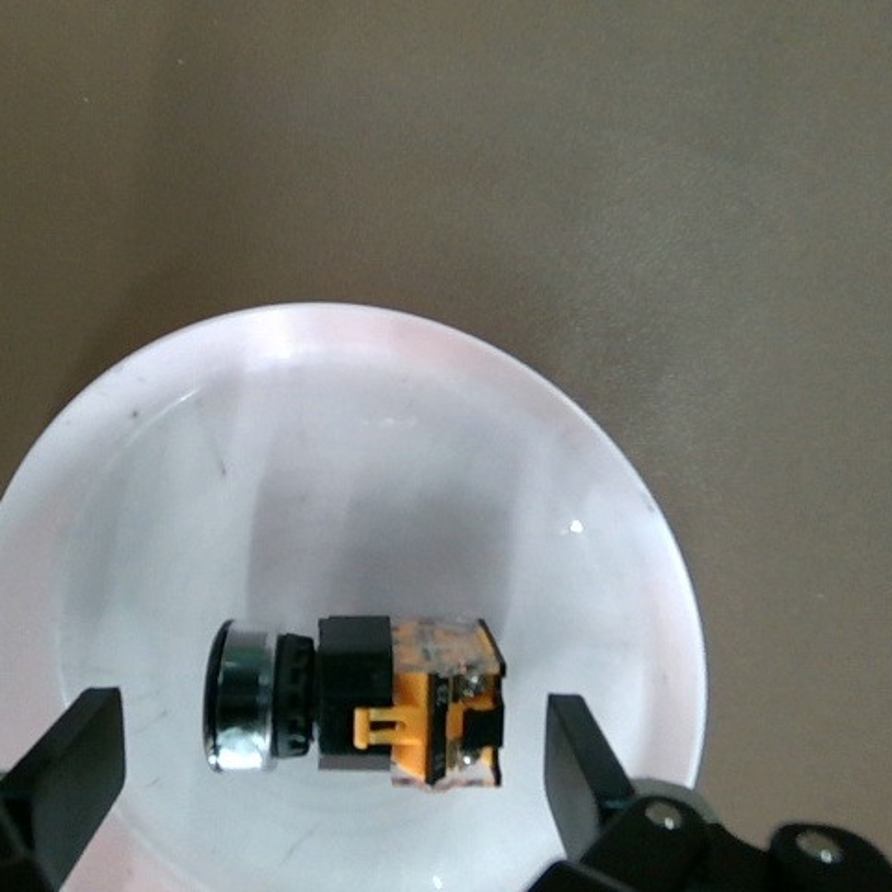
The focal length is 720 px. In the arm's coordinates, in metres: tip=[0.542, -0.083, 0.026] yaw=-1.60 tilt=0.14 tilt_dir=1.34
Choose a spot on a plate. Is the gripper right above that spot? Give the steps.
Plate: at (292, 465)
Going straight down, the gripper lands at: (341, 710)
Gap right in the image ≈ -0.018 m
Gap up in the image ≈ 0.053 m
Image right, in the arm's axes = (cos(yaw), sin(yaw)) = (cos(-1.60), sin(-1.60)) = (-0.029, -1.000)
Image up, in the arm's axes = (-sin(yaw), cos(yaw)) = (1.000, -0.029)
Move = gap right × image right + gap up × image up = -0.018 × (-0.029, -1.000) + 0.053 × (1.000, -0.029) = (0.054, 0.016) m
Target = tip + move = (0.542, -0.083) + (0.054, 0.016) = (0.596, -0.067) m
Distance to move = √(0.054² + 0.016²) = 0.056 m
Lined up (within 0.02 m)? 0.056 ≥ 0.02, so no
